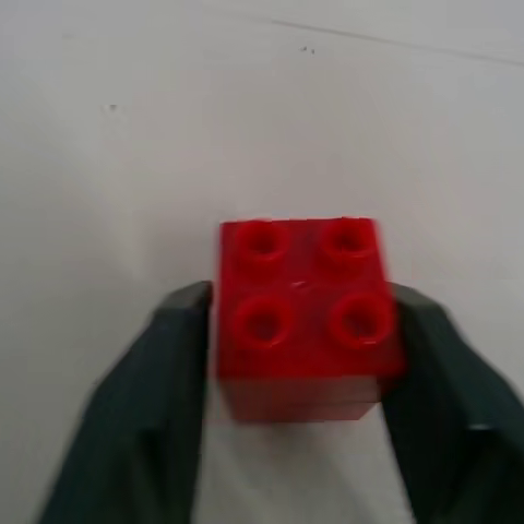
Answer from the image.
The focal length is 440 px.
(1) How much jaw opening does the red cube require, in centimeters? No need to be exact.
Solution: ~3 centimeters
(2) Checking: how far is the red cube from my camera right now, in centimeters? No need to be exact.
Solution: ~8 centimeters
